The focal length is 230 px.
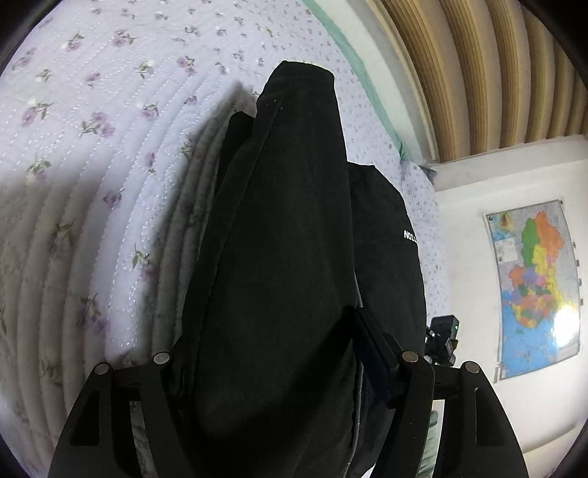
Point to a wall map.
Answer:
(533, 287)

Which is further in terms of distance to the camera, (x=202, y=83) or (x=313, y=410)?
(x=202, y=83)

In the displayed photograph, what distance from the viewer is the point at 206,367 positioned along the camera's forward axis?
2.74 inches

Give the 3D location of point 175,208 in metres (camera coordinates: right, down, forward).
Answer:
(-0.059, -0.021, 0.104)

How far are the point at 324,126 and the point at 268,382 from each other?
0.467 ft

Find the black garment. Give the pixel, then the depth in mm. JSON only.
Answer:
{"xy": [279, 257], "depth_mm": 93}

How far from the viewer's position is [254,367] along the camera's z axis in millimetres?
78

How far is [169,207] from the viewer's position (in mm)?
101

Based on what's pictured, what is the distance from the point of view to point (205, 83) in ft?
0.403

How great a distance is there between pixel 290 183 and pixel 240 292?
5.3 centimetres

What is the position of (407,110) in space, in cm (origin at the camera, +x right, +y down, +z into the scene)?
(47.4, -56.0, 70.6)

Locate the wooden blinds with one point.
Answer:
(478, 66)

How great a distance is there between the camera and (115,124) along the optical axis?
73mm

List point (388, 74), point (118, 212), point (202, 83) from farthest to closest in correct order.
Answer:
point (388, 74) → point (202, 83) → point (118, 212)

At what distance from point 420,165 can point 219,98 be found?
3.855 ft

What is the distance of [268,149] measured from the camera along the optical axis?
0.328 ft

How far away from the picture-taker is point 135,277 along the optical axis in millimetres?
82

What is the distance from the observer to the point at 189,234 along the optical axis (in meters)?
0.111

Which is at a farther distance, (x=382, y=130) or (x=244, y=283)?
(x=382, y=130)

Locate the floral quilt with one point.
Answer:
(92,154)

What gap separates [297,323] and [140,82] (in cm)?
15.4
